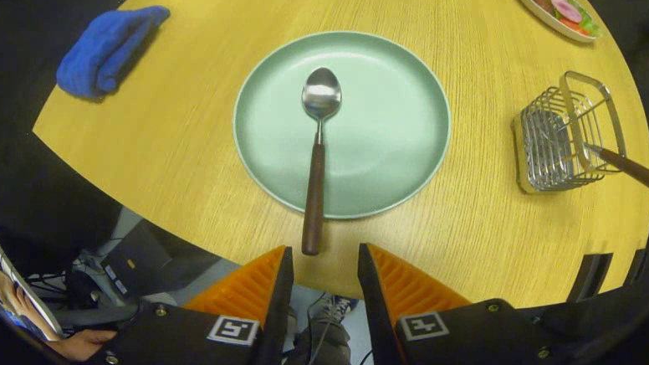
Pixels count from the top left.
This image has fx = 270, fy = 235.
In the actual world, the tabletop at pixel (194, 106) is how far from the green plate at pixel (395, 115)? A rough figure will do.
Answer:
23 centimetres or so.
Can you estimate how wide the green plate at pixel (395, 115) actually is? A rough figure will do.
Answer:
21 centimetres, roughly.
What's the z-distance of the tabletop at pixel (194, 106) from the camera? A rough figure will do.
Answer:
Maybe 30 centimetres.
